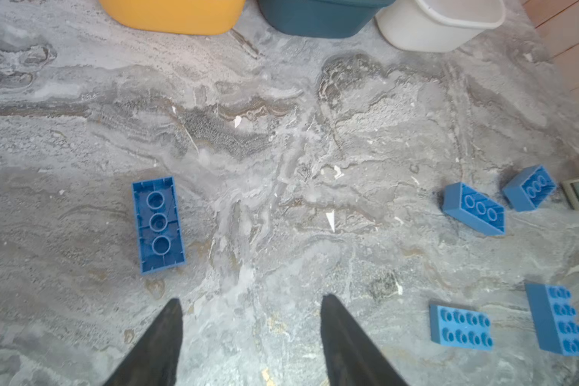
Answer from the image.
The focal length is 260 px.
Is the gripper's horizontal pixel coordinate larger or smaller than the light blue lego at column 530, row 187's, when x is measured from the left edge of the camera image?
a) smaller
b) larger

a)

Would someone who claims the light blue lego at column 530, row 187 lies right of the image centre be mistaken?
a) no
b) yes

a)

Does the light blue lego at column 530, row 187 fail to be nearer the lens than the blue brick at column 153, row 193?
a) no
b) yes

b)

